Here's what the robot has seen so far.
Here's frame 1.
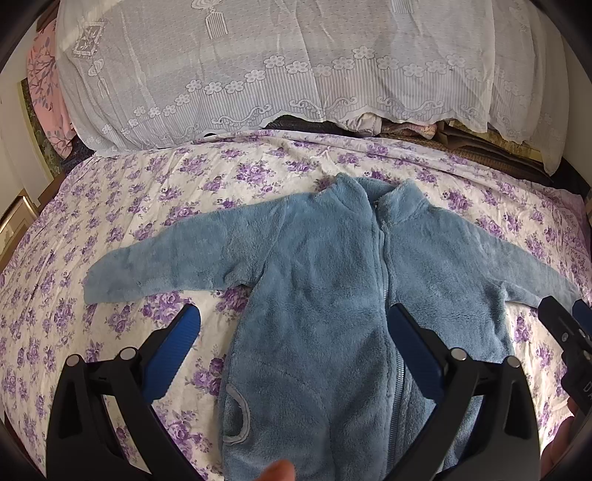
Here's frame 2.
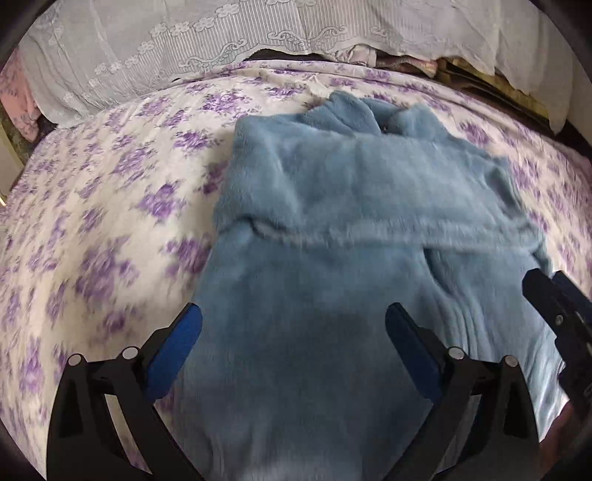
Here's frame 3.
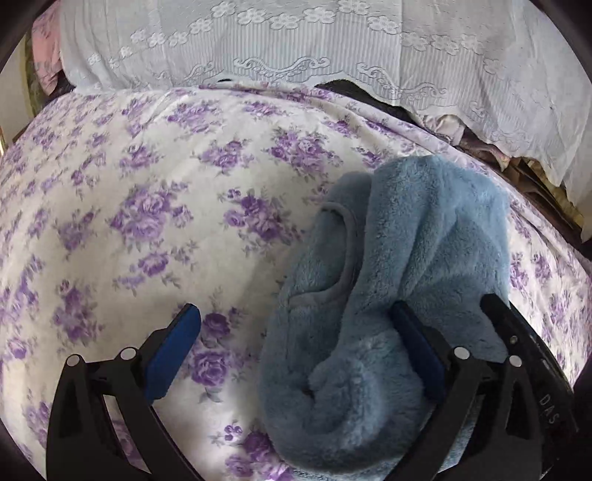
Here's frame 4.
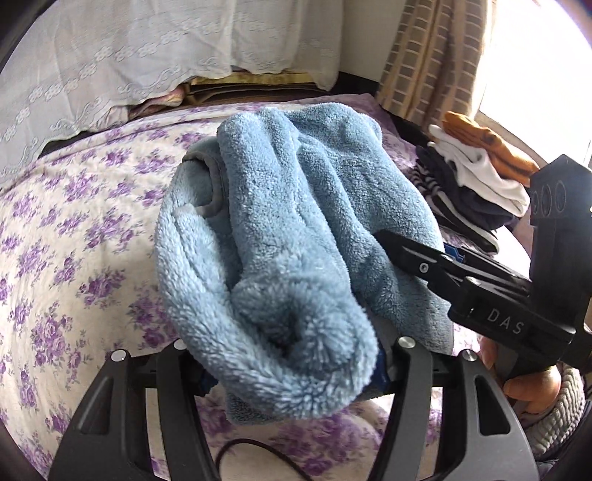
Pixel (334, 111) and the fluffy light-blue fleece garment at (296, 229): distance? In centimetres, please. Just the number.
12
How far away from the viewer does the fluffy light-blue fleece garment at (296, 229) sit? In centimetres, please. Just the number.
10
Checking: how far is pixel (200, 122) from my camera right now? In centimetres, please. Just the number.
40
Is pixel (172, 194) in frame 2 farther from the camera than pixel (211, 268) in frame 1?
no
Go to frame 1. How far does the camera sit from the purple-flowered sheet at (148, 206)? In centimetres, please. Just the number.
39
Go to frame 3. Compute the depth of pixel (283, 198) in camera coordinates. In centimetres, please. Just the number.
19
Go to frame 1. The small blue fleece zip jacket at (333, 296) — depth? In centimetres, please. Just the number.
25
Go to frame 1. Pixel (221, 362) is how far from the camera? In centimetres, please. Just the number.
21
